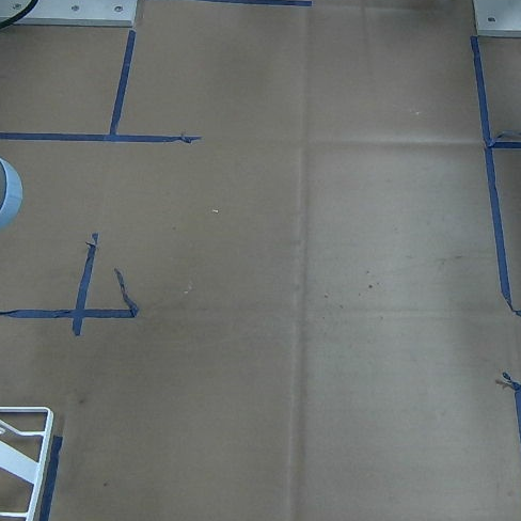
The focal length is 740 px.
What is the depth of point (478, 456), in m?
0.784
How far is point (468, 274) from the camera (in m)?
0.886
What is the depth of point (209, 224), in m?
0.907
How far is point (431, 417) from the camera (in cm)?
80.0
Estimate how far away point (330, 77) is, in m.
1.028
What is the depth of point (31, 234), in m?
0.890
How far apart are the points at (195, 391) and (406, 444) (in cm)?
23.3
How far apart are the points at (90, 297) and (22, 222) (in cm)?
13.6
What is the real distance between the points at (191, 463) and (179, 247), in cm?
25.4
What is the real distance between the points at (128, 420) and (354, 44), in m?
0.583
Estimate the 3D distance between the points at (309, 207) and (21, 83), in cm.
42.9
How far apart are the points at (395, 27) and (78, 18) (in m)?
0.449
